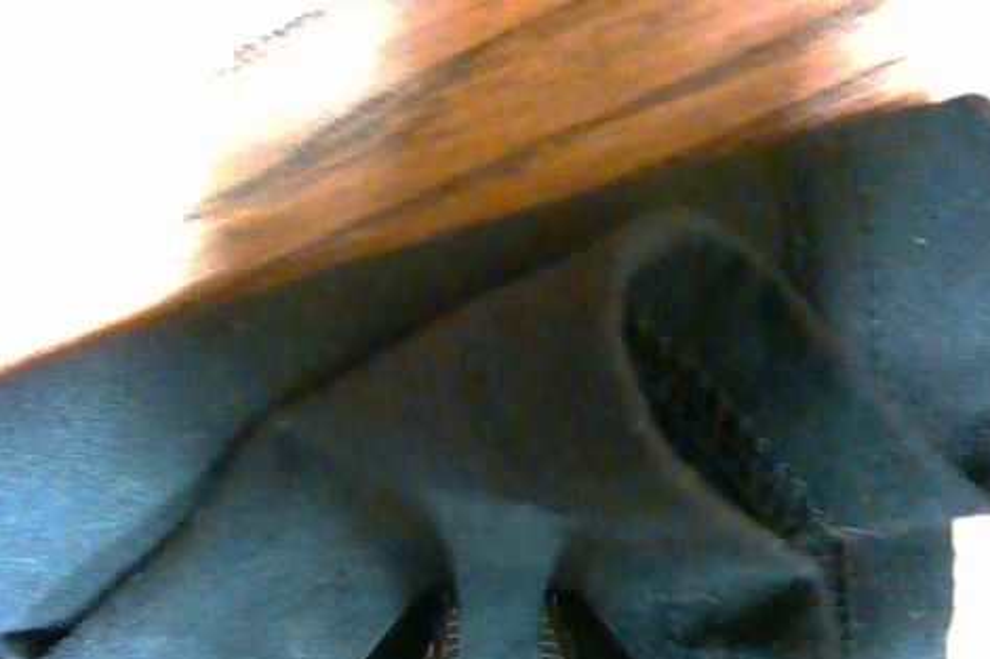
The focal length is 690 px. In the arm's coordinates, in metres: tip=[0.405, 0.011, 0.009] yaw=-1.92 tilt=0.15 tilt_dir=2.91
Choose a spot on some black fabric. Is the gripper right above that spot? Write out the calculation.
Black fabric: pixel (135, 556)
Where the gripper would land: (495, 614)
Error right in the picture ~ -0.051 m
Error up in the picture ~ 0.007 m
Picture right, in the arm's axes = (cos(yaw), sin(yaw)) = (cos(-1.92), sin(-1.92)) = (-0.342, -0.940)
Picture up, in the arm's axes = (-sin(yaw), cos(yaw)) = (0.940, -0.342)
Move = error right * picture right + error up * picture up = -0.051 * (-0.342, -0.940) + 0.007 * (0.940, -0.342) = (0.024, 0.046) m
Goal = tip + move = (0.405, 0.011) + (0.024, 0.046) = (0.429, 0.057) m
Length of the move = sqrt(0.024**2 + 0.046**2) = 0.052 m
Lined up (within 0.02 m)? 0.052 >= 0.02, so no
